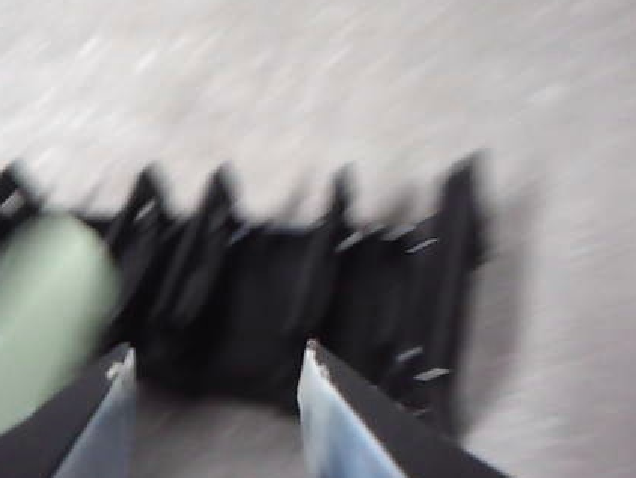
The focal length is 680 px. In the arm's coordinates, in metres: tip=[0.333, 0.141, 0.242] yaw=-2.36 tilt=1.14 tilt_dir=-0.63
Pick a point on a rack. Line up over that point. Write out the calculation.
Rack: pixel (253, 279)
Where the gripper would land: below the image
Error right in the image: about -0.045 m
Error up in the image: about 0.187 m
Image right, in the arm's axes = (cos(yaw), sin(yaw)) = (cos(-2.36), sin(-2.36)) = (-0.710, -0.704)
Image up, in the arm's axes = (-sin(yaw), cos(yaw)) = (0.704, -0.710)
Move = error right * image right + error up * image up = -0.045 * (-0.710, -0.704) + 0.187 * (0.704, -0.710) = (0.164, -0.101) m
Goal = tip + move = (0.333, 0.141) + (0.164, -0.101) = (0.497, 0.040) m
Length of the move = sqrt(0.164^2 + (-0.101)^2) = 0.193 m
Lined up already (within 0.02 m)? 0.193 >= 0.02, so no
